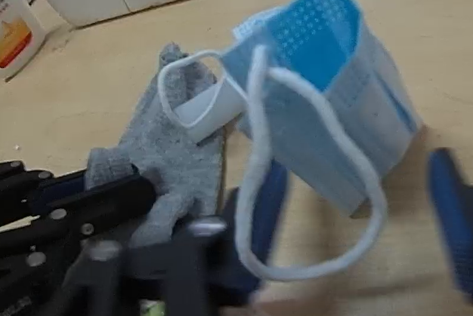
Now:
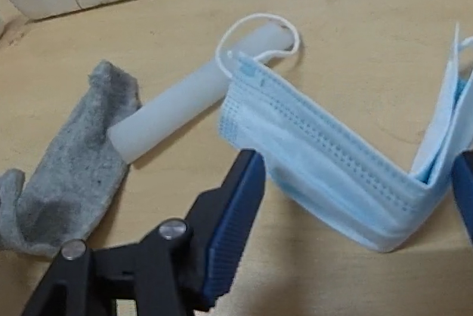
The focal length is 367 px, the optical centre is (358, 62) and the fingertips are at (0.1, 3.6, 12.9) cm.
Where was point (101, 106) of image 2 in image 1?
[181, 79]
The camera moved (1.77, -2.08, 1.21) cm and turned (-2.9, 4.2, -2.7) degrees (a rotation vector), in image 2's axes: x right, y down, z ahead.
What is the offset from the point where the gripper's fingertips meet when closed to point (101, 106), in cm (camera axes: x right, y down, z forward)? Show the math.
In image 1: (181, 79)
Lens distortion: too large to triangulate
Depth ≈ 16.1 cm
Right of the camera ≈ -13.8 cm
Down from the camera ≈ 2.4 cm
From the fingertips = (right, down, depth) - fingertips = (-13.8, 2.4, 16.1) - (0.1, 3.6, 12.9) = (-13.9, -1.2, 3.2) cm
Between the fingers? no
